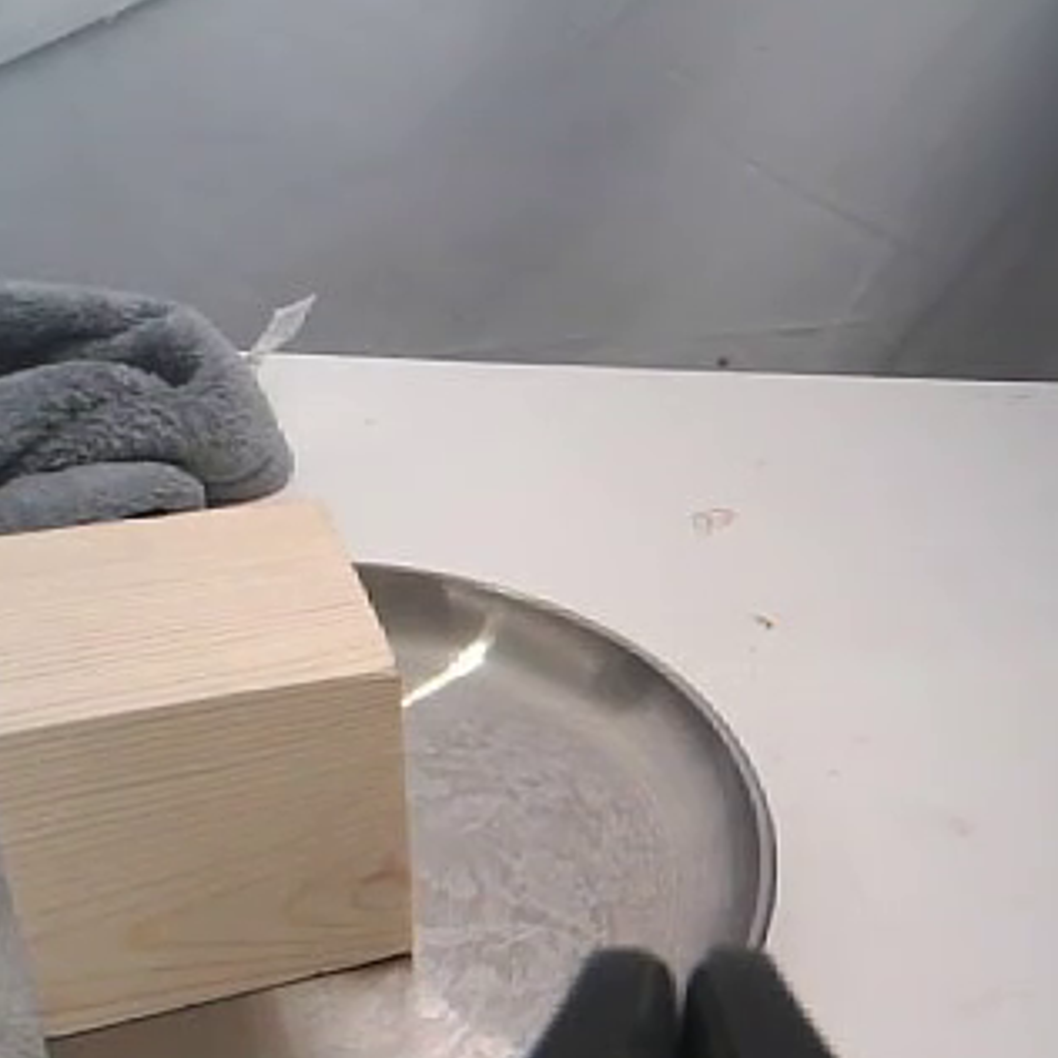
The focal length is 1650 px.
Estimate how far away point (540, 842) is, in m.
0.424
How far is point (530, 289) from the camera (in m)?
0.973
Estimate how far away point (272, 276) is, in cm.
96.3
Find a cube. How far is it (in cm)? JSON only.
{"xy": [179, 674], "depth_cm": 33.5}
